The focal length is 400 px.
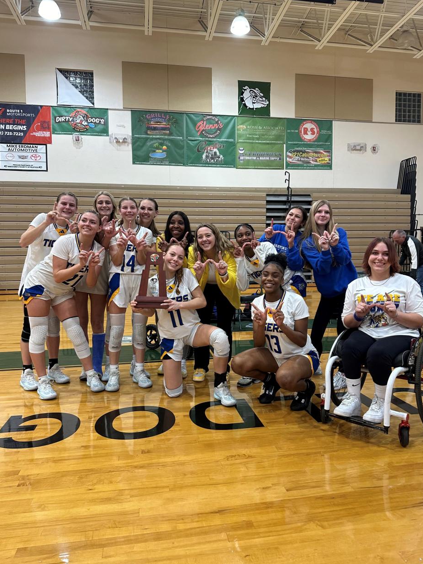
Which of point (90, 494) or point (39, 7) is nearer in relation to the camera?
point (90, 494)

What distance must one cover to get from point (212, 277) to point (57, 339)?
1.38m

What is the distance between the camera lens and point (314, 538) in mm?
1527

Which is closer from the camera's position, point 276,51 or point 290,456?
point 290,456

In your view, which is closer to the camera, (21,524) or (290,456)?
(21,524)

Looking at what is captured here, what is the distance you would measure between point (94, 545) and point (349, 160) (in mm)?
11211

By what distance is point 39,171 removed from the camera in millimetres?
9618

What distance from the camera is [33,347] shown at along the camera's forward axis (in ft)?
9.68

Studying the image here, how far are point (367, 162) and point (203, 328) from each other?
32.4 feet

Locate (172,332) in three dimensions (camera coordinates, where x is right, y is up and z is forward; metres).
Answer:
(-0.29, -0.38, 2.95)

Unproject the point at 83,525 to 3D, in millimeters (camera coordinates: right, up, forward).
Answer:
(-525, -1000, 1615)

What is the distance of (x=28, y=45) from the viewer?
31.0 feet

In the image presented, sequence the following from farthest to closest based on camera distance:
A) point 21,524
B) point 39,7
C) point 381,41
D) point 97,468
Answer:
point 381,41 → point 39,7 → point 97,468 → point 21,524

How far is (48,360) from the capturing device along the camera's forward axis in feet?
11.9

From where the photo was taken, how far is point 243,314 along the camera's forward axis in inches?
219

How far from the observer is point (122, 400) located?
9.59 ft

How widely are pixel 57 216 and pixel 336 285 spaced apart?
223 centimetres

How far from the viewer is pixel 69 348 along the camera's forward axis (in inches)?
173

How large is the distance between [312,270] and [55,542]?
242 cm

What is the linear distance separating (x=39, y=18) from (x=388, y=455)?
1113 cm

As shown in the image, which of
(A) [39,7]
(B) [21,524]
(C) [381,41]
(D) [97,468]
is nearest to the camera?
(B) [21,524]

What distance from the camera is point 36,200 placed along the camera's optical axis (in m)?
9.41

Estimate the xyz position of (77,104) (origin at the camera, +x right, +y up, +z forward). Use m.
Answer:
(-3.28, 4.32, 9.70)
